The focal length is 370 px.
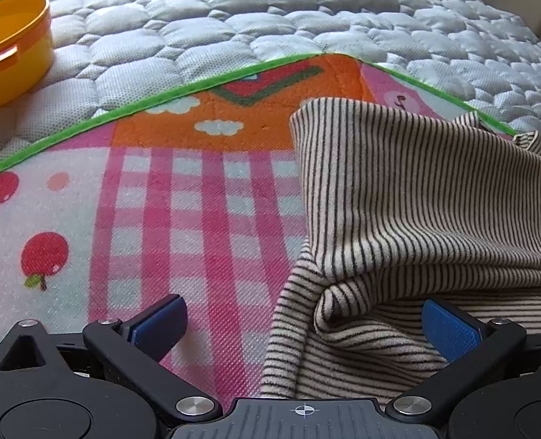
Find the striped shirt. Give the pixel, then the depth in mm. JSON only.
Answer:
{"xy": [450, 200], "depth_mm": 189}

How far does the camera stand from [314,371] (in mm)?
142

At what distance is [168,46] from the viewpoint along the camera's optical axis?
307mm

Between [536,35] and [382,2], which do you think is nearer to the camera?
[382,2]

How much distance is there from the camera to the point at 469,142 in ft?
0.63

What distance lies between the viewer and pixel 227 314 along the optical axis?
157mm

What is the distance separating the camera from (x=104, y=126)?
0.728 feet

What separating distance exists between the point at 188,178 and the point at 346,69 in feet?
0.57

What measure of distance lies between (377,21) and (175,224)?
371 millimetres

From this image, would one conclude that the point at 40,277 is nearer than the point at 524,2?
Yes

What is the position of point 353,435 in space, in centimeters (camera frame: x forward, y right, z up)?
(5.3, 1.3, -3.7)

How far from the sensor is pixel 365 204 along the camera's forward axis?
175mm

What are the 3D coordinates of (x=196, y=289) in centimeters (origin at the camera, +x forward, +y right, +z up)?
(16.1, -3.3, -3.1)

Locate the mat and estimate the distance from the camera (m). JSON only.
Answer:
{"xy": [184, 210], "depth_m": 0.189}

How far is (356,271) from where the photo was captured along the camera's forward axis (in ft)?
0.50

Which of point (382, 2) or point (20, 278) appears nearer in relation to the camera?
point (20, 278)

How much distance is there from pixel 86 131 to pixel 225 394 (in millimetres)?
182

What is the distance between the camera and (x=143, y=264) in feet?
0.54

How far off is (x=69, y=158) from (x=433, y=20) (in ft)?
1.60
